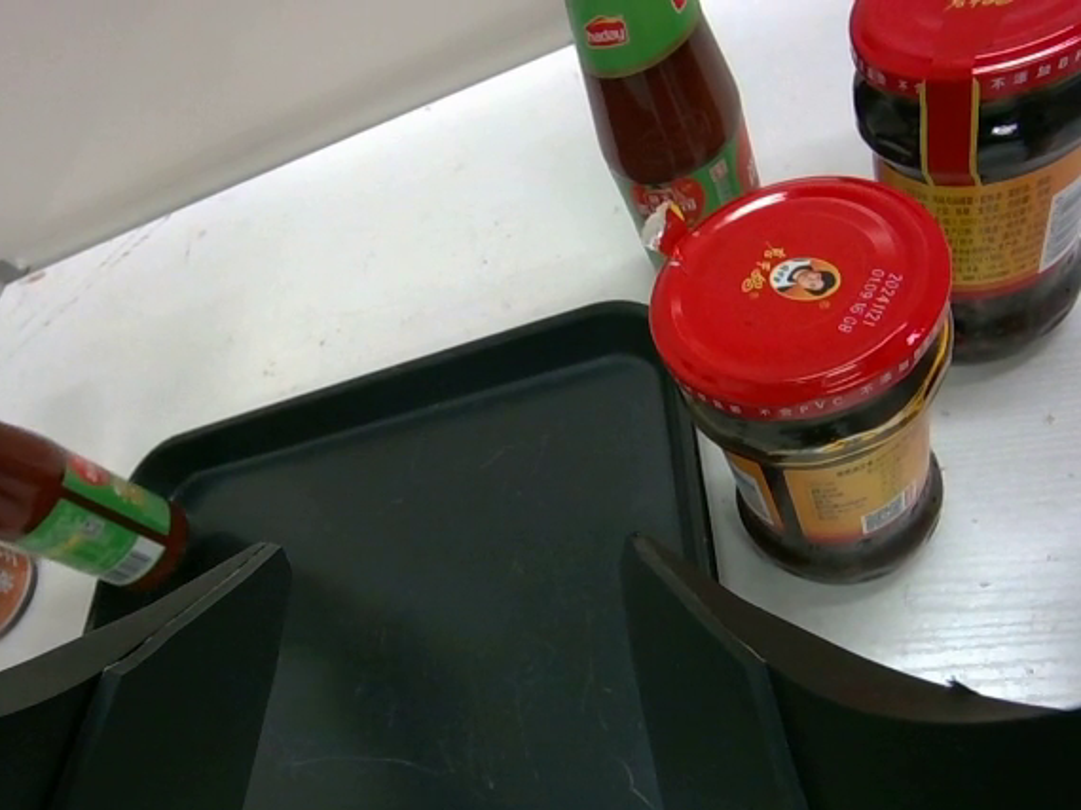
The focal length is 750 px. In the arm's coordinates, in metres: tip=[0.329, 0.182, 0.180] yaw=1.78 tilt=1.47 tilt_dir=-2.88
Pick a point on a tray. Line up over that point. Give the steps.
Tray: at (456, 754)
Where the gripper would land: (677, 728)
Error right in the image ≈ -0.090 m
Error up in the image ≈ 0.001 m
Image right, in the arm's axes = (cos(yaw), sin(yaw)) = (cos(1.78), sin(1.78)) = (-0.208, 0.978)
Image up, in the arm's axes = (-sin(yaw), cos(yaw)) = (-0.978, -0.208)
Move = error right × image right + error up × image up = -0.090 × (-0.208, 0.978) + 0.001 × (-0.978, -0.208) = (0.018, -0.088) m
Goal = tip + move = (0.329, 0.182) + (0.018, -0.088) = (0.347, 0.094) m
Length of the move = √(0.018² + (-0.088)²) = 0.090 m
Lined up already (within 0.02 m)? 0.090 ≥ 0.02, so no
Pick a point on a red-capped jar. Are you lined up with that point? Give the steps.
Red-capped jar: at (801, 327)
Where the gripper would land: (677, 728)
Error right in the image ≈ 0.075 m
Error up in the image ≈ 0.050 m
Image right, in the arm's axes = (cos(yaw), sin(yaw)) = (cos(1.78), sin(1.78)) = (-0.208, 0.978)
Image up, in the arm's axes = (-sin(yaw), cos(yaw)) = (-0.978, -0.208)
Move = error right × image right + error up × image up = 0.075 × (-0.208, 0.978) + 0.050 × (-0.978, -0.208) = (-0.065, 0.063) m
Goal = tip + move = (0.329, 0.182) + (-0.065, 0.063) = (0.264, 0.245) m
Length of the move = √((-0.065)² + 0.063²) = 0.091 m
Lined up (within 0.02 m)? 0.091 ≥ 0.02, so no
